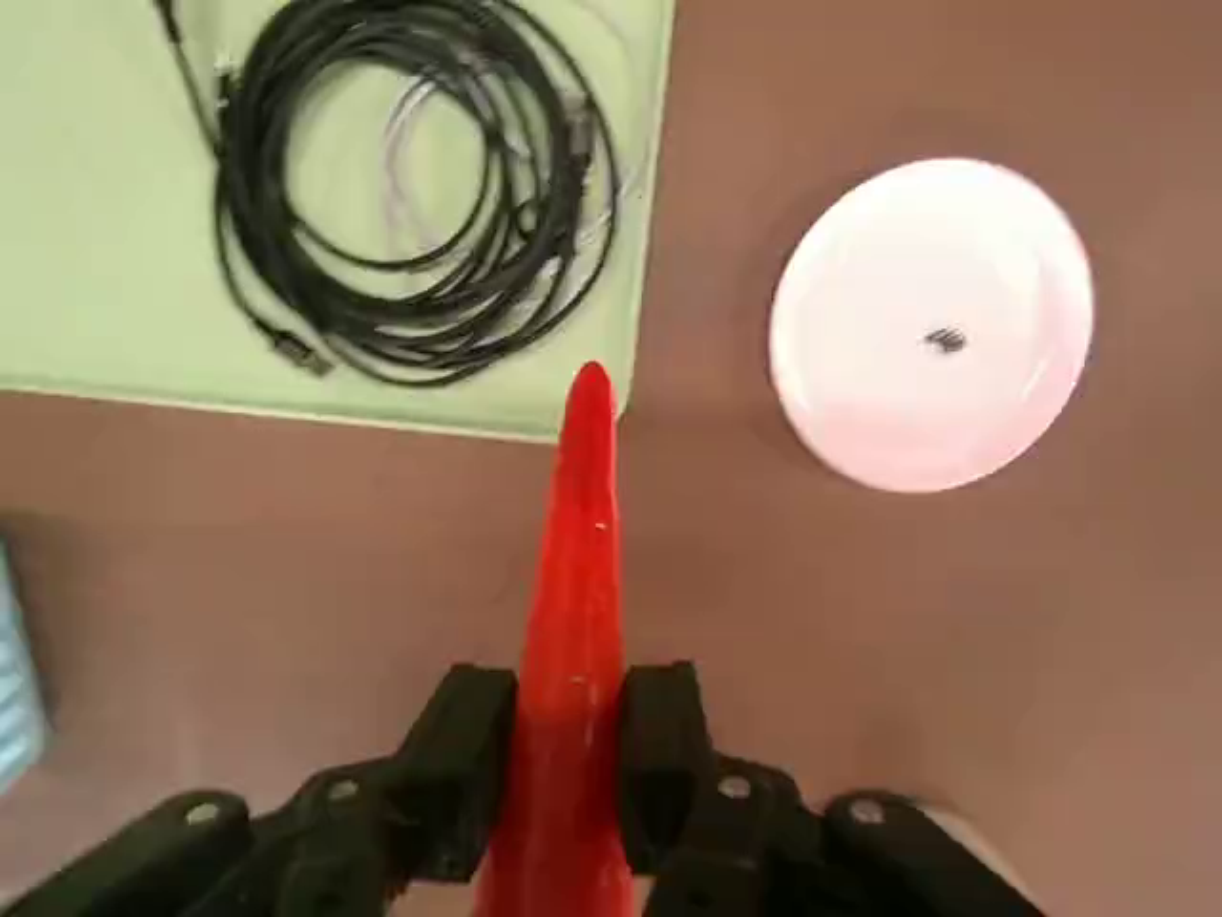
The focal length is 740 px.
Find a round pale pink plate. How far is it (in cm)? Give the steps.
Location: (936, 306)
Endpoints: (930, 161), (930, 490)
Span in pixels = 490 − 161 = 329 px
True span ≈ 18.4 cm
Distance = focal length × true span ÷ span in pixels = 740 × 18.4 ÷ 329 = 41.4 cm
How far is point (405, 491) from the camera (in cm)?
43.4
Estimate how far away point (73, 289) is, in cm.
40.1
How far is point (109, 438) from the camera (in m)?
0.420
